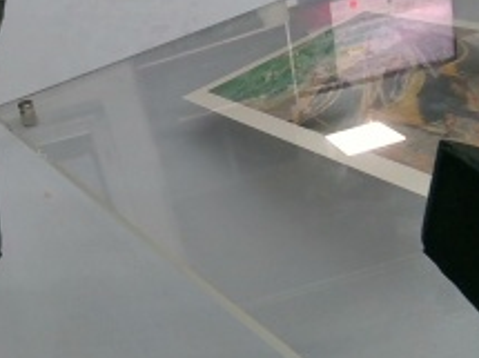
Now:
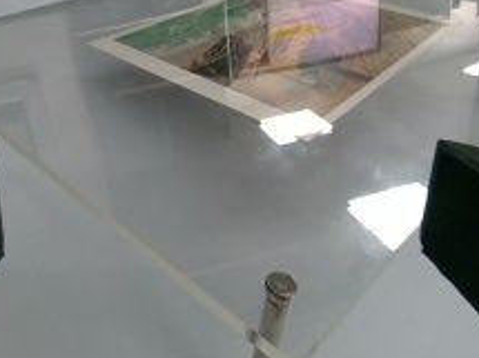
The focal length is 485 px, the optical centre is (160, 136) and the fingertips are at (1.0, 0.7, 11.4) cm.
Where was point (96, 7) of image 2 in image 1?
[182, 53]
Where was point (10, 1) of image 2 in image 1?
[93, 53]
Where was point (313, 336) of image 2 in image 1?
out of view
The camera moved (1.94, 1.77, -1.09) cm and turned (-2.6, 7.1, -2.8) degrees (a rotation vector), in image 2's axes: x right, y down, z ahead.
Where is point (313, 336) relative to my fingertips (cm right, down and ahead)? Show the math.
Match in image 1: out of view, so can't triangulate
Estimated depth ≈ 12.4 cm
Right of the camera = (x − centre x) × depth ÷ focal length = (313 − 160) × 12.4 ÷ 485 = 3.9 cm
Down from the camera = (y − centre y) × depth ÷ focal length = (336 − 136) × 12.4 ÷ 485 = 5.1 cm
Offset = (right, down, depth) − fingertips = (3.9, 5.1, 12.4) − (1.0, 0.7, 11.4) = (2.9, 4.4, 1.0) cm
Is that point where the fingertips would close? no
